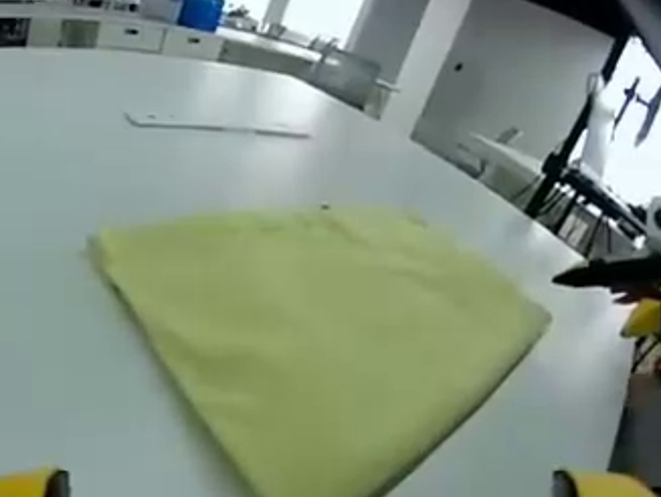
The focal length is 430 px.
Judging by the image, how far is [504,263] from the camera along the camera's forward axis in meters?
0.518

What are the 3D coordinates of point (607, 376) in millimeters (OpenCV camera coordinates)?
(300, 127, 372)

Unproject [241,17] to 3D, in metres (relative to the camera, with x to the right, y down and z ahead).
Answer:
(-1.222, -3.383, 5.431)

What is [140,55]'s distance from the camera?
91.1 centimetres

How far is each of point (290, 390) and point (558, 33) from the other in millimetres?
5657

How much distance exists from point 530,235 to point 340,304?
0.569m

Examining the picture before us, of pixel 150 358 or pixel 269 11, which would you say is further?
pixel 269 11

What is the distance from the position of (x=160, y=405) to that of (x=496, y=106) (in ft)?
18.078

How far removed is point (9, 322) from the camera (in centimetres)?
16.8

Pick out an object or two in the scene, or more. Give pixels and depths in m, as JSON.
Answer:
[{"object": "folded yellow garment", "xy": [320, 330], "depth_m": 0.252}]

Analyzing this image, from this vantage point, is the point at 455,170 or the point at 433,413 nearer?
the point at 433,413

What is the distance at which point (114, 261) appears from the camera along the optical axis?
0.774ft

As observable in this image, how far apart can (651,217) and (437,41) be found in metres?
4.787

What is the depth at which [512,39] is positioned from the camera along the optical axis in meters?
4.614

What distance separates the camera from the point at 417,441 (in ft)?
0.681

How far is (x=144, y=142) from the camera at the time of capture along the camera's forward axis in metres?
0.426

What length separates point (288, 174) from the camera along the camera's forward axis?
0.485m

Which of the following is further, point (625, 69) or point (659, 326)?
point (625, 69)
